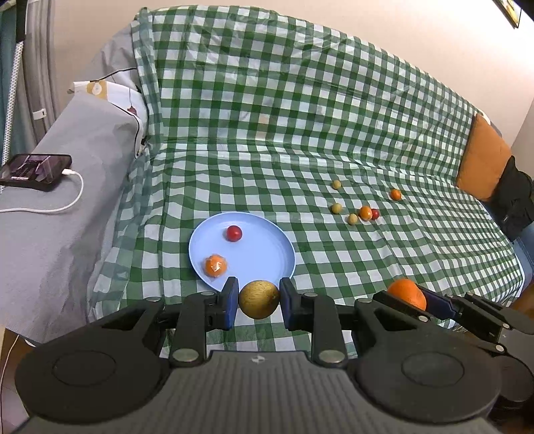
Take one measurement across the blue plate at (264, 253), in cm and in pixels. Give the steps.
Actual size ≈ 19.6 cm
Opposite edges: (189, 253), (293, 247)
Size in the image = √((293 − 189)² + (253 − 247)²) = 104 px
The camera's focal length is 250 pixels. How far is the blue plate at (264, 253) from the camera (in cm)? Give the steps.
Distance = focal length × actual size / size in the image = 250 × 19.6 / 104 = 47.1 cm
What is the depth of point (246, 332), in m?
0.362
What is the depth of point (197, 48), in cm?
55.0
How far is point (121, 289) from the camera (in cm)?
33.3
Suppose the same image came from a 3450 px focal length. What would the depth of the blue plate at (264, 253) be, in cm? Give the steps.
Distance = focal length × actual size / size in the image = 3450 × 19.6 / 104 = 650.2 cm
